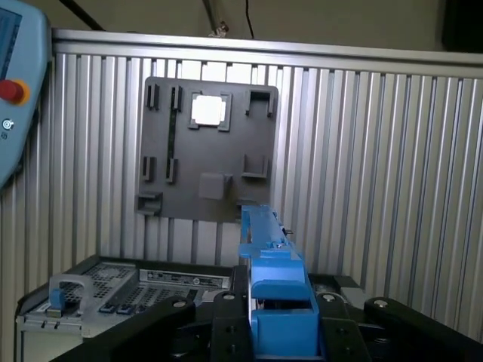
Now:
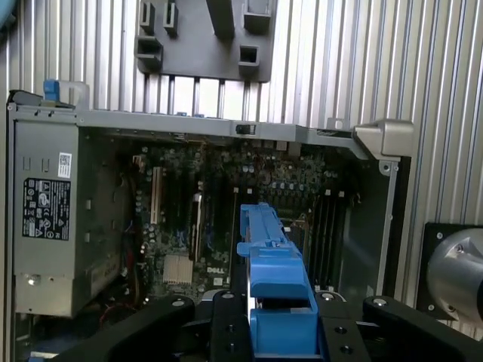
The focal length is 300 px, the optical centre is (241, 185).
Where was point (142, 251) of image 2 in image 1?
out of view
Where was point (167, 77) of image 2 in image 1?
[166, 218]
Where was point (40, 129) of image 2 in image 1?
[47, 338]
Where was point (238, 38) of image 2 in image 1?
[235, 183]
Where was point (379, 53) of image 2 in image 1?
[374, 195]
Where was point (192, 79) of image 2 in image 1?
[190, 221]
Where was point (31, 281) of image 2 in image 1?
out of view
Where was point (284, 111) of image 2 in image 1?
hidden
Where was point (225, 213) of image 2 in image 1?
hidden
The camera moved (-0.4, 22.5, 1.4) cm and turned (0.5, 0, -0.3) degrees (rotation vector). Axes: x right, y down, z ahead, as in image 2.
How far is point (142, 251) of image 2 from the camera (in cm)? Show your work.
In image 1: out of view, so can't triangulate
Estimated depth ≈ 46.2 cm
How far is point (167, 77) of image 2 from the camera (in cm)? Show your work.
In image 1: (166, 218)
Lens distortion: small
With the camera's turn undone = (166, 218) rotated by (-0.5, 0, 0.3) degrees = (166, 220)
Disparity in y = 220 - 77 = 143 px
Pixels from centre = 220 - 185 = 35 px
Depth = (focal length * move down - pixels from centre * move ahead) / disparity = (300 * 22.5 - 35 * 1.4) / 143 = (6750 - 49) / 143 = 6701 / 143 = 46.9 cm
